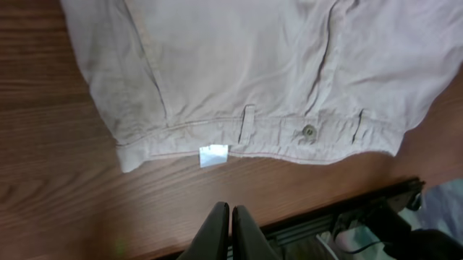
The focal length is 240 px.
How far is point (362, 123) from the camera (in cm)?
34.6
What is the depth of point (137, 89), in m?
0.233
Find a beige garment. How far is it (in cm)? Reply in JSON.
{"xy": [299, 81], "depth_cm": 28.5}
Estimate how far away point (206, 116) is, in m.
0.266
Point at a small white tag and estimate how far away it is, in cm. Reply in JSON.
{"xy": [213, 152], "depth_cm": 29.9}
